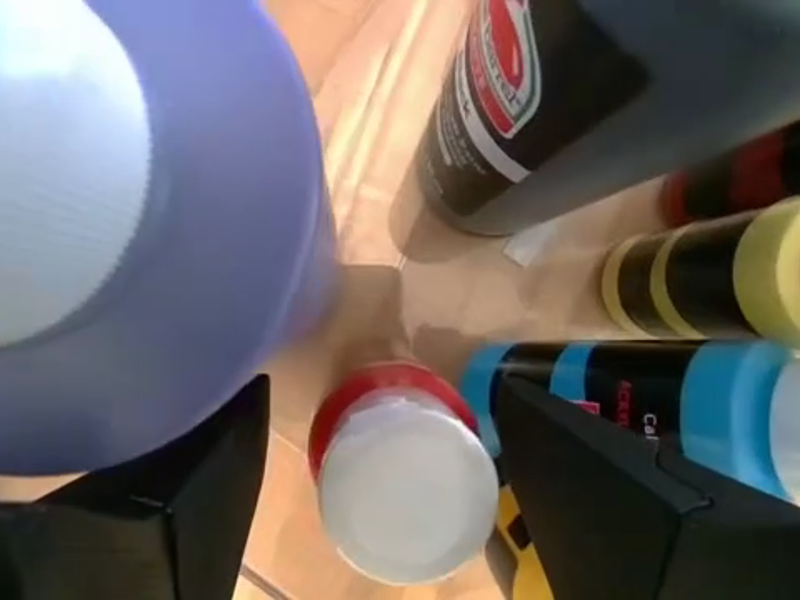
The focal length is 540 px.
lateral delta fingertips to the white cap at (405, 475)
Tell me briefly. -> 0.1 cm right.
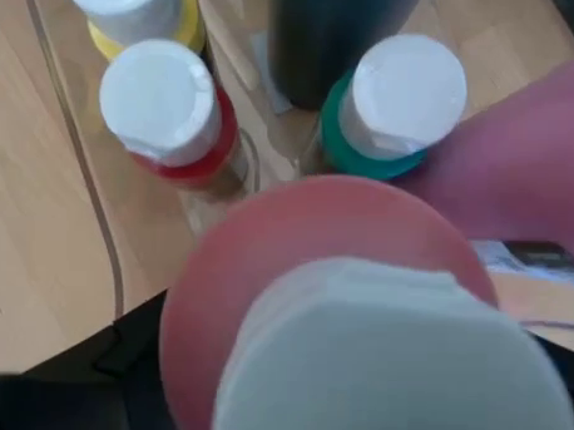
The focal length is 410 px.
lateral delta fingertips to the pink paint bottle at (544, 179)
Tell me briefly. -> 3.9 cm right.
